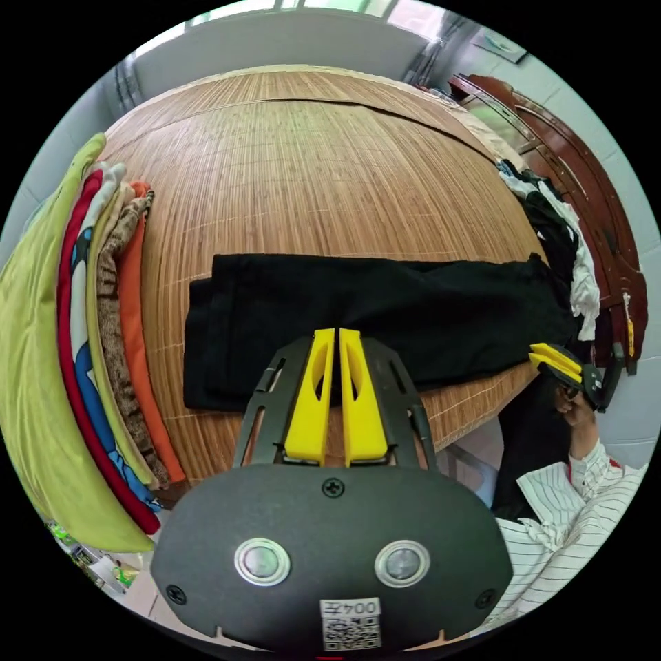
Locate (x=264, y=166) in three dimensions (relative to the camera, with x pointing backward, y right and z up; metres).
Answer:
(-0.244, -0.120, 0.288)

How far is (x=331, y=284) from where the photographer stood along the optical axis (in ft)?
0.727

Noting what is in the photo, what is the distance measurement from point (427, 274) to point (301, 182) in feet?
0.809

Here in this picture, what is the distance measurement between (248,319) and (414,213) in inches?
12.92

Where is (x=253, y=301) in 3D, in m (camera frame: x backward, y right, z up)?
(-0.200, -0.088, 0.037)

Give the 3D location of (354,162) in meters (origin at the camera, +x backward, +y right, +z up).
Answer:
(-0.289, 0.041, 0.338)

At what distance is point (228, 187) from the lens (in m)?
0.225

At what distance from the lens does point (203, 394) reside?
0.175 m

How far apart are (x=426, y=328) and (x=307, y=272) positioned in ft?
0.547

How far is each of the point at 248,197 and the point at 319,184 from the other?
0.382 feet

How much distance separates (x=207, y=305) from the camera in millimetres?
193

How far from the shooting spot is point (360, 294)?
0.738 ft

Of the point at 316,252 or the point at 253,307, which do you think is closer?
the point at 253,307

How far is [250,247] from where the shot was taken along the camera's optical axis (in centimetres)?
22.0

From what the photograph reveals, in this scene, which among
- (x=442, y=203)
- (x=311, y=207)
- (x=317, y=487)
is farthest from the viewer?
(x=442, y=203)

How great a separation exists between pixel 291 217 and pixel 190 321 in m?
0.189

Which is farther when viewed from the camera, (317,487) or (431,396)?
(431,396)

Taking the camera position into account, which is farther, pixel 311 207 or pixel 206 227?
pixel 311 207

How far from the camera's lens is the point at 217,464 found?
0.167m

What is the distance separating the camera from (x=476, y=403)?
255mm

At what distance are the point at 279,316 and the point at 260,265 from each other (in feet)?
0.211

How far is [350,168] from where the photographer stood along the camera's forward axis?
0.928 feet

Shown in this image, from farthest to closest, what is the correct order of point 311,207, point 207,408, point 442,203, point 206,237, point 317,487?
1. point 442,203
2. point 311,207
3. point 206,237
4. point 207,408
5. point 317,487
